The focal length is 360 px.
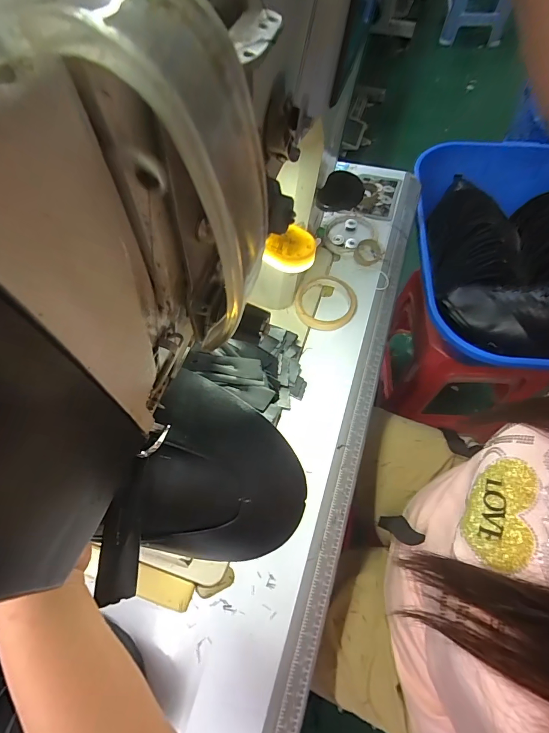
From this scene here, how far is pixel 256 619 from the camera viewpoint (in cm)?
38.0

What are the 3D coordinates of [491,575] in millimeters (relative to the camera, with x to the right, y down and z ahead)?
(143, 138, 240)

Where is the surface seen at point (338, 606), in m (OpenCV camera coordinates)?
(0.086, 0.321, 0.488)

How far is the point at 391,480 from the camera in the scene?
0.574 meters

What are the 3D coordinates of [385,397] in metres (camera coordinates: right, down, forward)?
(0.322, 0.089, 1.053)

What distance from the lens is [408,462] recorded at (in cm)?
56.1

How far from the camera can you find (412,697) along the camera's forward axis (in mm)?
406

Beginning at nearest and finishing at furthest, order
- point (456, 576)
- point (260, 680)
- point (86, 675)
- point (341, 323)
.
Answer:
point (86, 675) → point (456, 576) → point (260, 680) → point (341, 323)

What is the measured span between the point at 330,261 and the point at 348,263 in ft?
0.099

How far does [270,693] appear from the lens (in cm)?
34.7

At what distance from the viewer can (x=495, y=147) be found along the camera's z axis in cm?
87.5

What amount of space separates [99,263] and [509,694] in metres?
0.286

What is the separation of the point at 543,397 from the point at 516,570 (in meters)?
0.553

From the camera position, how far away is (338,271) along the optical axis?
60.3 centimetres

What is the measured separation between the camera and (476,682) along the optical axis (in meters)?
0.217

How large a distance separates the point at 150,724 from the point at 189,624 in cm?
18.9

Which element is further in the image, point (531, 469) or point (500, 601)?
point (531, 469)

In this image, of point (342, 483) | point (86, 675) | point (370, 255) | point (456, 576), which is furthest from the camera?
point (370, 255)

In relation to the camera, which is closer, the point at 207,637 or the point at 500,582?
the point at 500,582

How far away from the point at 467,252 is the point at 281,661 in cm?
76.1

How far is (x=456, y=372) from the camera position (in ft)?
2.739

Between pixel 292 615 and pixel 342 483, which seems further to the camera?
pixel 342 483

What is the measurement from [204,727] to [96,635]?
0.683 ft
